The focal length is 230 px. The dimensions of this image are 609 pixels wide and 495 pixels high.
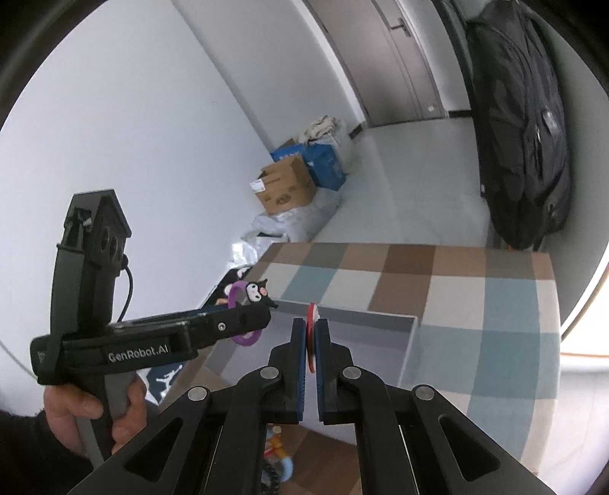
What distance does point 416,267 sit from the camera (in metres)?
0.252

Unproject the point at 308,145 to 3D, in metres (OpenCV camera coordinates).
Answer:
(-0.012, -0.714, 1.282)

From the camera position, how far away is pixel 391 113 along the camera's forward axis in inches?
74.29

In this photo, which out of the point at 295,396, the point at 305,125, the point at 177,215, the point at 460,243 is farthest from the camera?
the point at 305,125

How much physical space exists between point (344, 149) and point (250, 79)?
30.12 inches

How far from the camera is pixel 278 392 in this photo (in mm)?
73

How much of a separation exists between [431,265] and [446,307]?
0.059 meters

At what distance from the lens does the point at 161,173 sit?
816 mm

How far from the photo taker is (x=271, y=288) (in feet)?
1.115

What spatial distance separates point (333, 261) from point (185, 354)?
25.2cm

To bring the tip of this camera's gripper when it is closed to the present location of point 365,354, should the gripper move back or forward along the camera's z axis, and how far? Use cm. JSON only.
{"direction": "forward", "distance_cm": 7.4}

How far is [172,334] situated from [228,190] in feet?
3.708

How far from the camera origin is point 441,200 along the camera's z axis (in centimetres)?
92.9

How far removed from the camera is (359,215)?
1.110 metres

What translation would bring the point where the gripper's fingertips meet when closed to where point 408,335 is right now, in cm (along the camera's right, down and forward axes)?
(7.5, 1.8, 3.7)

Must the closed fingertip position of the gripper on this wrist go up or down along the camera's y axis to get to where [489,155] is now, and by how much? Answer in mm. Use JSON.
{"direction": "up", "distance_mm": 227}

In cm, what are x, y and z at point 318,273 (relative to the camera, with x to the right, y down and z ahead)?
(1.0, 1.2, 32.0)

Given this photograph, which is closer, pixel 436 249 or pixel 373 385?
pixel 373 385

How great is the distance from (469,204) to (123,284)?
4.927 ft

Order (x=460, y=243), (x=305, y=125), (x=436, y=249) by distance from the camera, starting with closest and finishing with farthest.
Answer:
1. (x=436, y=249)
2. (x=460, y=243)
3. (x=305, y=125)

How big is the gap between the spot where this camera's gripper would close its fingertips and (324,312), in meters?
0.072

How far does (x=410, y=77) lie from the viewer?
1481 mm

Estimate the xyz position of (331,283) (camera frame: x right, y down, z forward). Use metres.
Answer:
(0.027, 0.024, 0.298)

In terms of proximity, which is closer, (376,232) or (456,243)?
(456,243)

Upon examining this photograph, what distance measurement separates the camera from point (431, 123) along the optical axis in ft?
5.381

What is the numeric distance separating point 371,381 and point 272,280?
0.292m

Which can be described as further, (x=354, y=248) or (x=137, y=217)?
(x=137, y=217)
